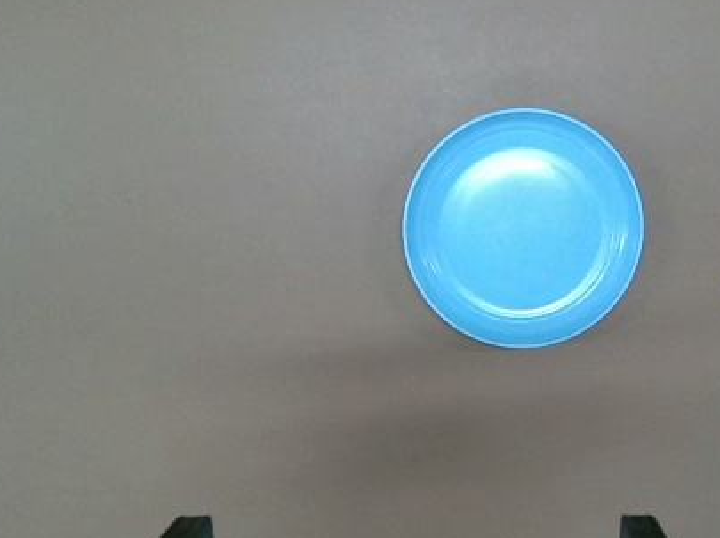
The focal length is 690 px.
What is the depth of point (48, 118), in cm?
57.2
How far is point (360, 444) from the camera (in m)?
0.609
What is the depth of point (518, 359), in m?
0.603
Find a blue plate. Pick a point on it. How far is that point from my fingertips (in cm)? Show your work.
Where the fingertips would meet: at (419, 530), depth ≈ 16.4 cm
Blue plate: at (521, 226), depth ≈ 58.5 cm
Ahead = object depth - fingertip depth = 58.5 - 16.4 = 42.1 cm
Right of the fingertips ≈ 6.0 cm
Down from the fingertips ≈ -10.0 cm
Distance = √(ahead² + right² + down²) = √(42.1² + 6.0² + (-10.0)²) = 43.7 cm
